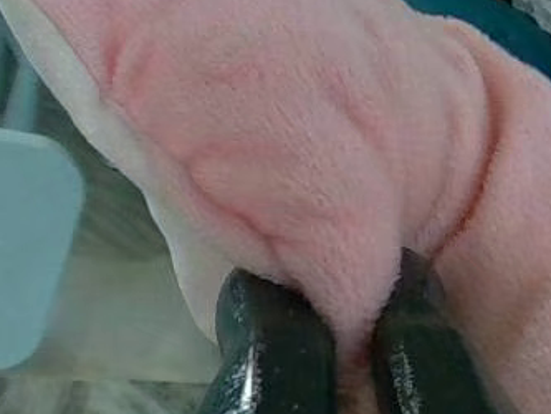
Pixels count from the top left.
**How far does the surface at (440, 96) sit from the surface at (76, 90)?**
about 56 millimetres

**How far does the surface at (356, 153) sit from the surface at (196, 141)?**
about 21 millimetres

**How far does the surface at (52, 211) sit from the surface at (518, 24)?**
about 854 millimetres

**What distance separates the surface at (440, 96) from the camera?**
about 108 millimetres

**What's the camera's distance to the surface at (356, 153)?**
about 86 millimetres

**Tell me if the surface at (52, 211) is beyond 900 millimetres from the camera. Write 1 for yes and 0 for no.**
0

